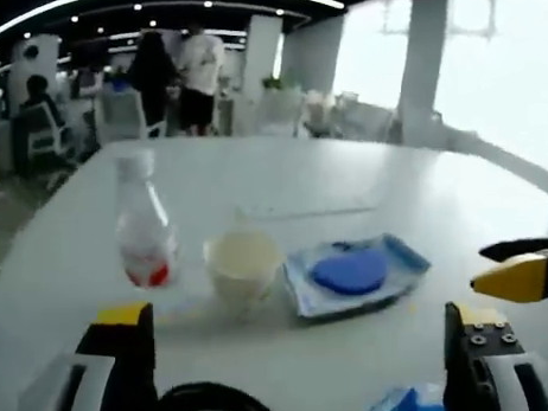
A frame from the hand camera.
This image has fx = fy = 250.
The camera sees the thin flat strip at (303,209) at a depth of 48 centimetres.
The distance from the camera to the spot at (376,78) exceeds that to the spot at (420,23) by 102 centimetres.
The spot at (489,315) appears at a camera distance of 7 centimetres.
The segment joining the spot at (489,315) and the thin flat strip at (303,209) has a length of 42 centimetres.
